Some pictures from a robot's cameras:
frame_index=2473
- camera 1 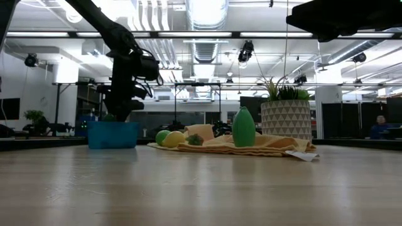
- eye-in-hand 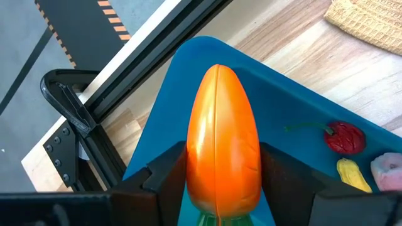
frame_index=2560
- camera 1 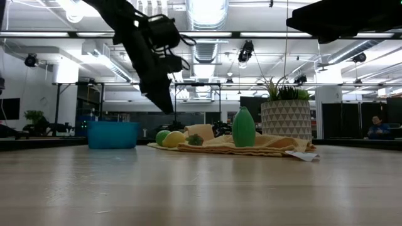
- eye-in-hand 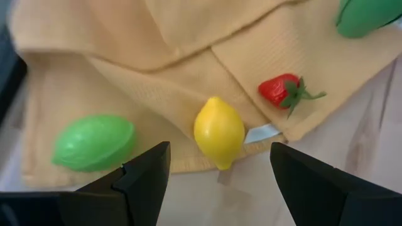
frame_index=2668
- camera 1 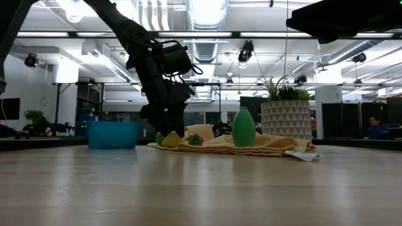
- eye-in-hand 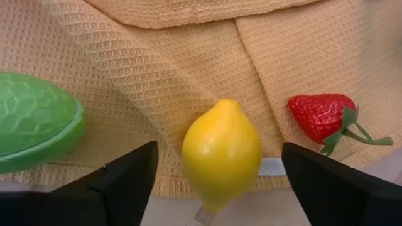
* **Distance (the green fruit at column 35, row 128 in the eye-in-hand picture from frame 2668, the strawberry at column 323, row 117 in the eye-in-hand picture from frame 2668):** 14.5 cm.
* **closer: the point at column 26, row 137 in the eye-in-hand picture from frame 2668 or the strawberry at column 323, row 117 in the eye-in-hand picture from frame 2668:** The point at column 26, row 137 in the eye-in-hand picture from frame 2668.
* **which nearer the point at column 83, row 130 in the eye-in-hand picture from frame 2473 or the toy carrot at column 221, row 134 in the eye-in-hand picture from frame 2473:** The toy carrot at column 221, row 134 in the eye-in-hand picture from frame 2473.
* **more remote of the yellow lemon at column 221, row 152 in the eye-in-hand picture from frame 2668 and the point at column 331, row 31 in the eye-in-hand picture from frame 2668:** The point at column 331, row 31 in the eye-in-hand picture from frame 2668.
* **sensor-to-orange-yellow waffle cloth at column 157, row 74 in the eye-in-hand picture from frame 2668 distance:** 10.8 cm.
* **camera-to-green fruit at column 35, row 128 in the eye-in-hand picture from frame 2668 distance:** 8.6 cm.
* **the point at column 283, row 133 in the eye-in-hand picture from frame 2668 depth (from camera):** 13.7 cm.
